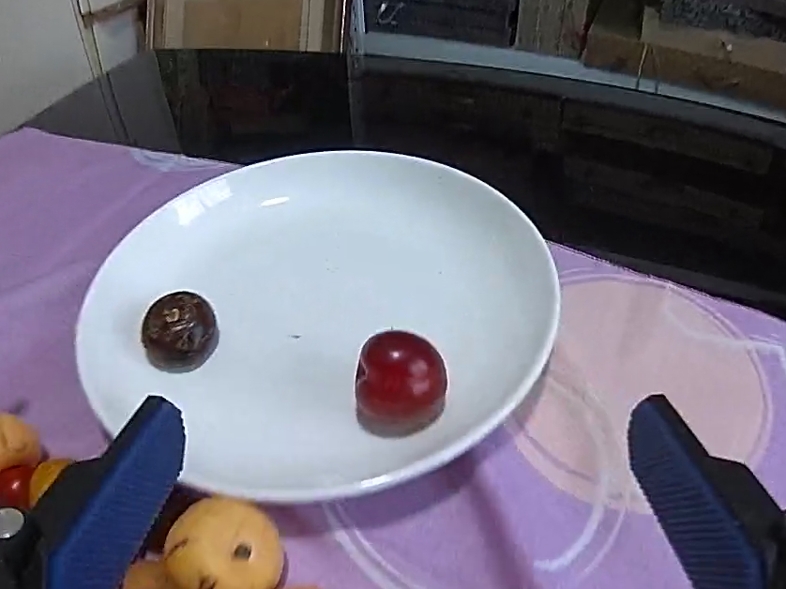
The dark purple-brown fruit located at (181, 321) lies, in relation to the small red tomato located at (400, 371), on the left side of it in the image.
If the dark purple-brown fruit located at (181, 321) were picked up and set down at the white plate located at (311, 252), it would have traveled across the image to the right.
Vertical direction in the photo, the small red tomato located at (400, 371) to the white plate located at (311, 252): up.
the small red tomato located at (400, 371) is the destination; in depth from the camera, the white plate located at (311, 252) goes closer
